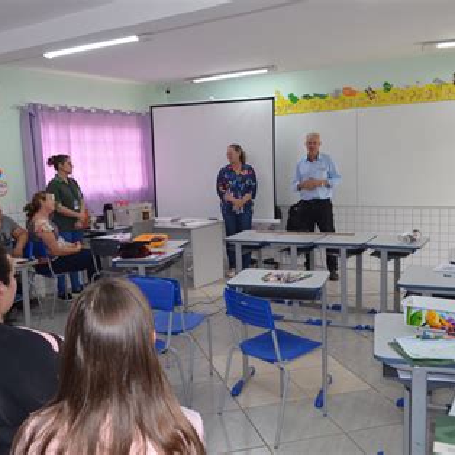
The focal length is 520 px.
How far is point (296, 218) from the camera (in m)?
6.234
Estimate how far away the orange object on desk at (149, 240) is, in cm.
453.9
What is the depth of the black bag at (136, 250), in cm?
423.0
